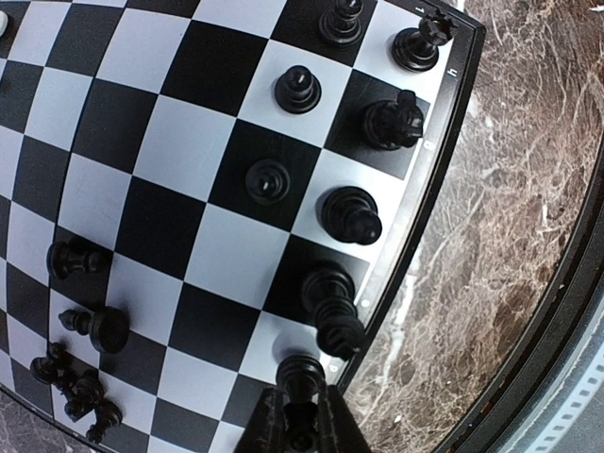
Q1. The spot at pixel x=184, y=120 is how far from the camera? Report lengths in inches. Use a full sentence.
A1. Along the camera's viewing axis, the spot at pixel x=184, y=120 is 4.2 inches out.

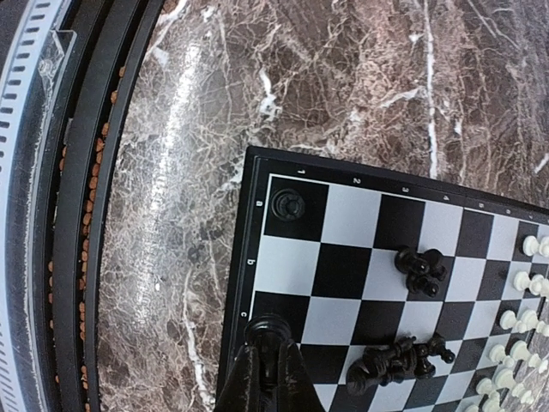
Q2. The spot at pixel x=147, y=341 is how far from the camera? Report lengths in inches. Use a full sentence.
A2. Along the camera's viewing axis, the spot at pixel x=147, y=341 is 6.9 inches out.

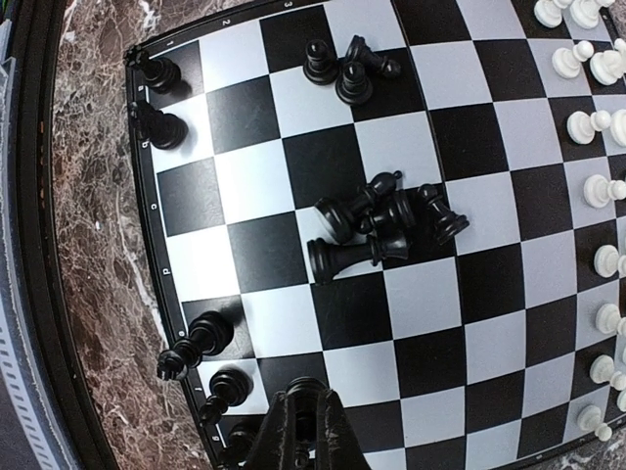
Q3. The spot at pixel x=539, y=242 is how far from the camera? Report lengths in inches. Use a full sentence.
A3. Along the camera's viewing axis, the spot at pixel x=539, y=242 is 5.0 inches out.

